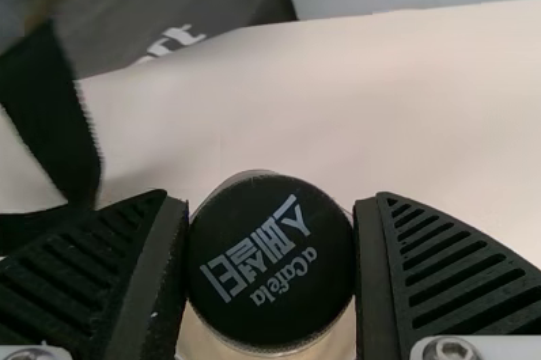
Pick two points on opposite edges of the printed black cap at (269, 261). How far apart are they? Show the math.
True span ~ 3.8 cm
Edge pixels: (269, 173), (269, 348)
Apparent span = 348 - 173 = 175 px
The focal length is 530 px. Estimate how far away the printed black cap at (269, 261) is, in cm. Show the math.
Distance = focal length * true span / apparent span = 530 * 3.8 / 175 = 11.5 cm
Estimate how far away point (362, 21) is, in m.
0.424
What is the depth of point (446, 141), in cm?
38.3
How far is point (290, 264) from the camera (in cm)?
11.3
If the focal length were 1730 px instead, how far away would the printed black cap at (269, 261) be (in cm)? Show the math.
Distance = focal length * true span / apparent span = 1730 * 3.8 / 175 = 37.6 cm
